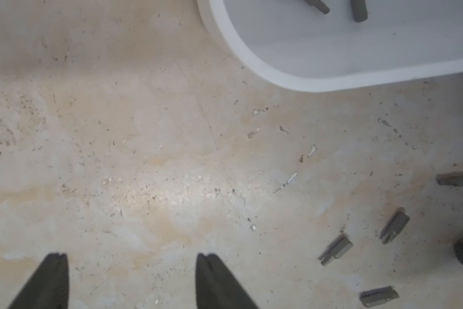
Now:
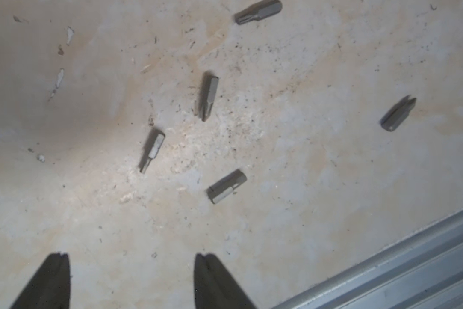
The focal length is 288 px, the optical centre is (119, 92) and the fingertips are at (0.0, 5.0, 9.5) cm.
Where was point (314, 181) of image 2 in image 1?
out of view
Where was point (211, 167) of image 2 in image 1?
[371, 277]
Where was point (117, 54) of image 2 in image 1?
[340, 174]
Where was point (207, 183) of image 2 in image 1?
[363, 288]
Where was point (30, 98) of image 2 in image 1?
[265, 184]
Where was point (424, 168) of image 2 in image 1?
out of view
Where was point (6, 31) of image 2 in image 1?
[271, 134]
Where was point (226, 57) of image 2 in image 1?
[417, 202]
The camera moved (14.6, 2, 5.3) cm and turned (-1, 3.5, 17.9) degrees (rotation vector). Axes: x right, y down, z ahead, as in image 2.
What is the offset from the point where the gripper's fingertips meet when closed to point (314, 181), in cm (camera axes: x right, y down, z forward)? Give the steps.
In image 1: out of view, so can't triangulate
Depth ≈ 17.9 cm
Right of the camera ≈ 12.2 cm
Down from the camera ≈ 5.2 cm
Offset = (right, down, depth) - fingertips = (12.2, 5.2, 17.9) - (0.0, 5.0, 9.5) = (12.2, 0.2, 8.4) cm
Would closing now pinch that exact spot? no
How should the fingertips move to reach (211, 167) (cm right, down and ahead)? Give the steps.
In image 1: (371, 277)
Lens distortion: small
With the camera's turn undone = (371, 277) rotated by (1, -3.5, -17.9) degrees = (380, 182)
Parallax in x = 380 - 211 = 169 px
Pixels from centre = 380 - 119 = 261 px
Depth = (focal length × move right - pixels from centre × move ahead) / parallax = (288 × 14.6 - 261 × 5.3) / 169 = (4204.8 - 1383.3) / 169 = 2821.5 / 169 = 16.7 cm
Right of the camera ≈ 5.3 cm
Down from the camera ≈ 4.1 cm
Offset = (right, down, depth) - fingertips = (5.3, 4.1, 16.7) - (0.0, 5.0, 9.5) = (5.3, -0.9, 7.2) cm
Would closing now pinch that exact spot? no
